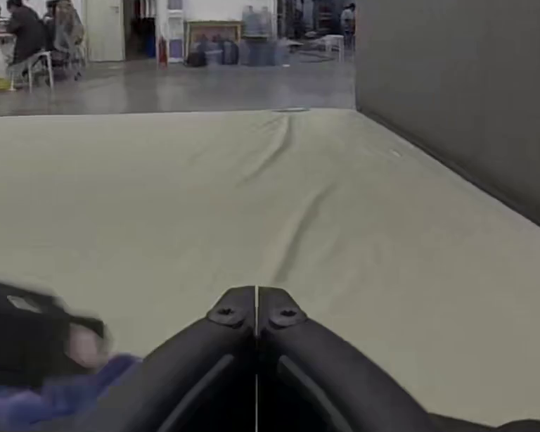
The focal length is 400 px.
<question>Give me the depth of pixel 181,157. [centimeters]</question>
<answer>94.1 cm.</answer>
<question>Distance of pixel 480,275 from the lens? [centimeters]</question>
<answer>52.8 cm.</answer>
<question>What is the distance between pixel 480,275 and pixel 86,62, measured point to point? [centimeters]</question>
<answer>706.3 cm.</answer>
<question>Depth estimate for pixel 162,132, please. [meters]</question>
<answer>1.121 m.</answer>
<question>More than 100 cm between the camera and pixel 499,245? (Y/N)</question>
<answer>N.</answer>
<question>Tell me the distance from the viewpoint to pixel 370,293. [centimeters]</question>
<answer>51.6 cm.</answer>
